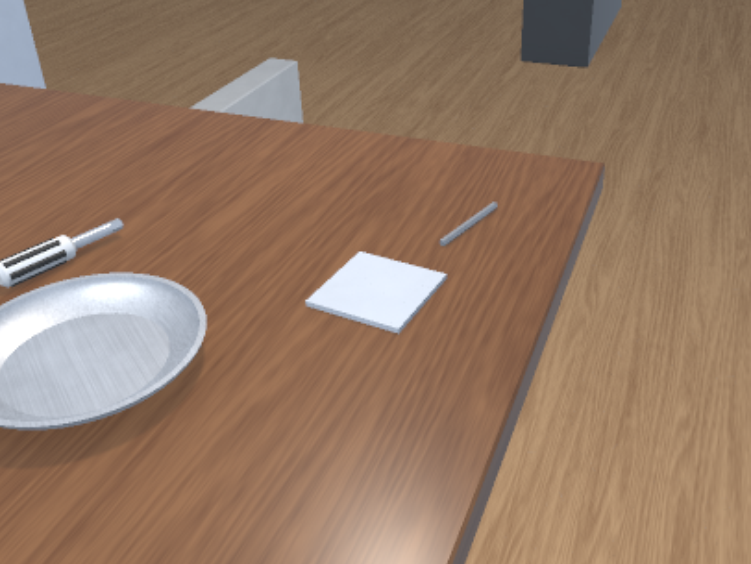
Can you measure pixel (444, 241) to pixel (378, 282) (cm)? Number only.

7.4

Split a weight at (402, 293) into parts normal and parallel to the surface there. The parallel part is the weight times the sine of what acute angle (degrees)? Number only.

0

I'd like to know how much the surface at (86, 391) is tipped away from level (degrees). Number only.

0

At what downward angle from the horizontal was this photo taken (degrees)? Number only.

33

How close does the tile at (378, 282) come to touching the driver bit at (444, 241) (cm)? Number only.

4.0

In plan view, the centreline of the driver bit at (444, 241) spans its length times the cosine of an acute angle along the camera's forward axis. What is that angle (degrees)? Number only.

41

